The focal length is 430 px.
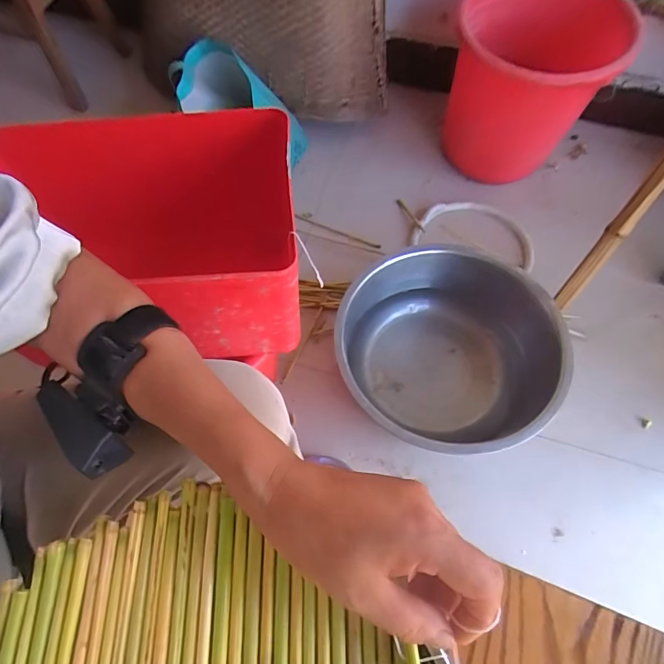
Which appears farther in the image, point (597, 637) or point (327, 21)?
point (327, 21)

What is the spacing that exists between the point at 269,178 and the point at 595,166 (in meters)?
0.968

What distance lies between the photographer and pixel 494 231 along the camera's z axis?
101.1 centimetres

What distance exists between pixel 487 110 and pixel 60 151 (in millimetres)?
752

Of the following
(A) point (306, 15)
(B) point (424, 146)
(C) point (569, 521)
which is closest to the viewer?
(C) point (569, 521)

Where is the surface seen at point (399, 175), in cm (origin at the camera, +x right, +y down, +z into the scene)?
(15.5, -36.3, 109.0)

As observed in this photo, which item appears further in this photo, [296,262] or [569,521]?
[569,521]

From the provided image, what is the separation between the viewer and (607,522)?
769 millimetres

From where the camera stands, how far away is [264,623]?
227 mm

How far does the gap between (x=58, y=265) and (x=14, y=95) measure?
4.486ft

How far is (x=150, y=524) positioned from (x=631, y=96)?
4.704 feet

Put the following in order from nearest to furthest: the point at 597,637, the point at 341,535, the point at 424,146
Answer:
1. the point at 341,535
2. the point at 597,637
3. the point at 424,146

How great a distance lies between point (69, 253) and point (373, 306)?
63.7 cm

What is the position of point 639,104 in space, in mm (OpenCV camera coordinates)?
(752, -548, 1197)

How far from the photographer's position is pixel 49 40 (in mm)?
1117

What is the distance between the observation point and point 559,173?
3.740 ft

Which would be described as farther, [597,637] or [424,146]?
[424,146]

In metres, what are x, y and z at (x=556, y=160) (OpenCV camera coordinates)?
(0.543, -0.409, 1.157)

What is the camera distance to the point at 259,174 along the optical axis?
0.508 meters

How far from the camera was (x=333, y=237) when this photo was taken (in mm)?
987

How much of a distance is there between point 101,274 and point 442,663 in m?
0.313

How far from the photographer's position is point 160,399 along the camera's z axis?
233 mm

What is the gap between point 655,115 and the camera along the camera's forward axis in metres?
1.204
